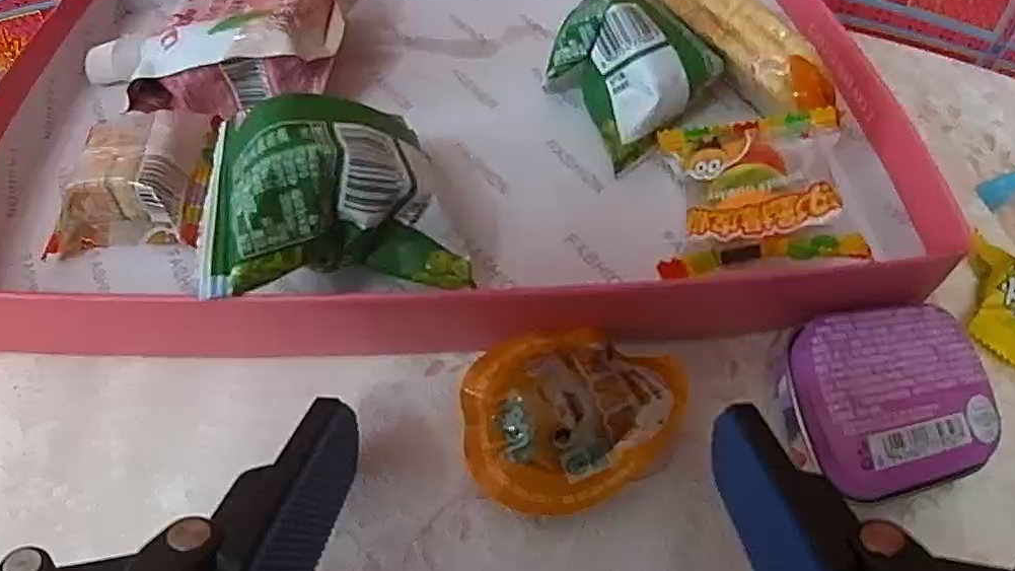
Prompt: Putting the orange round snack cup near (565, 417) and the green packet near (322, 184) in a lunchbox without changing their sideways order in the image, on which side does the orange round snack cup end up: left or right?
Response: right

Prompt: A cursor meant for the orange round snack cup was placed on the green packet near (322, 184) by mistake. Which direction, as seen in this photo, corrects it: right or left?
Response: right

